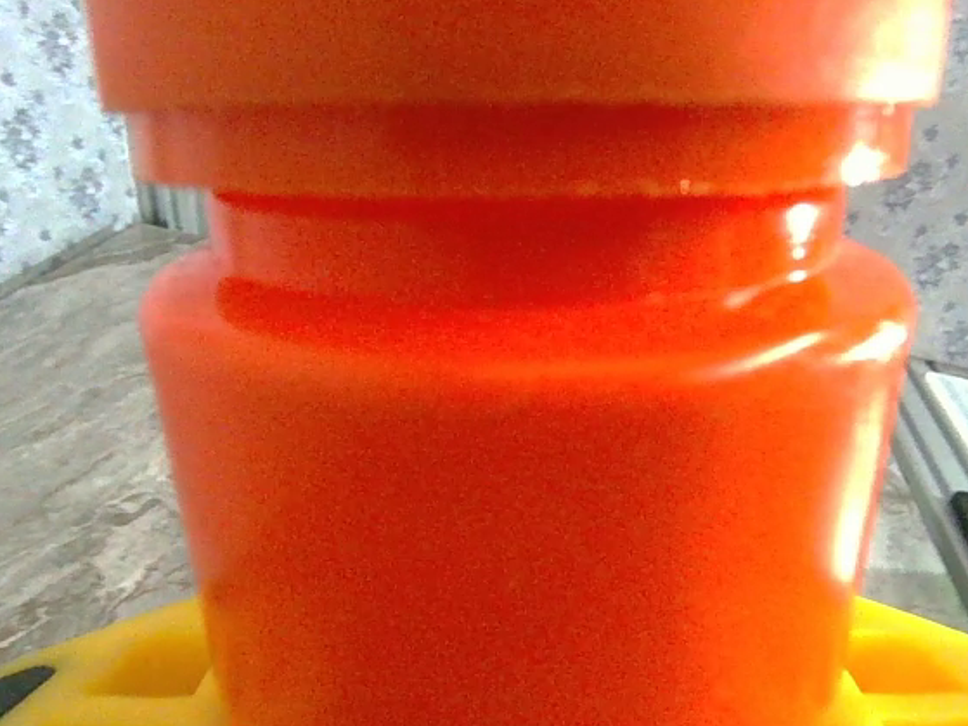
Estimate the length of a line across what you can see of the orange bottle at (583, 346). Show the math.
Physical span ≈ 5.6 cm
Edge pixels: (148, 346), (906, 346)
Span in pixels = 906 − 148 = 758 px
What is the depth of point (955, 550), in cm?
45.6
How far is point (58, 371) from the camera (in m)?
0.462
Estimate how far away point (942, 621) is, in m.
0.398
